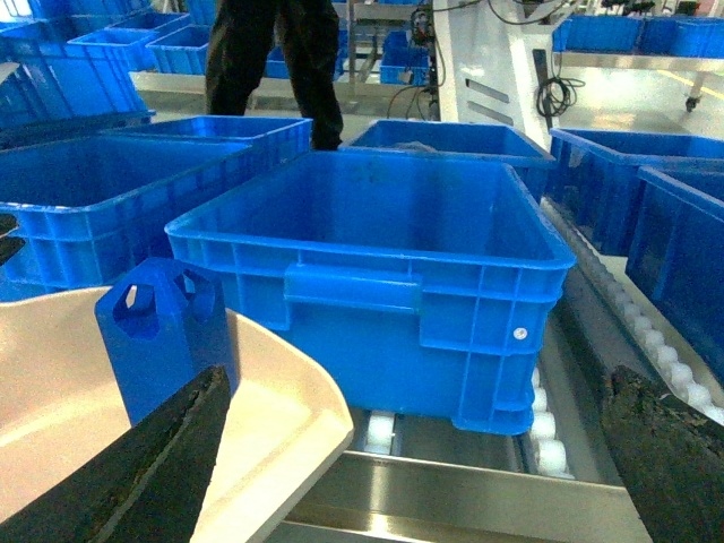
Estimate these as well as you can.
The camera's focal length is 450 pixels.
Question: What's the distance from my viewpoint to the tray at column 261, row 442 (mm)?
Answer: 238mm or so.

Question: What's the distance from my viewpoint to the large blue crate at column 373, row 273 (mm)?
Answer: 335mm or so.

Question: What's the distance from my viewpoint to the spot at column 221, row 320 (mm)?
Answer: 240mm or so.

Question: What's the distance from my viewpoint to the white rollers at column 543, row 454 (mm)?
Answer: 380mm or so.

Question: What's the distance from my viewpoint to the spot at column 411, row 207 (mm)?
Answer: 756mm or so.

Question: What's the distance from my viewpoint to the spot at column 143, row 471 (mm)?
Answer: 69mm or so.

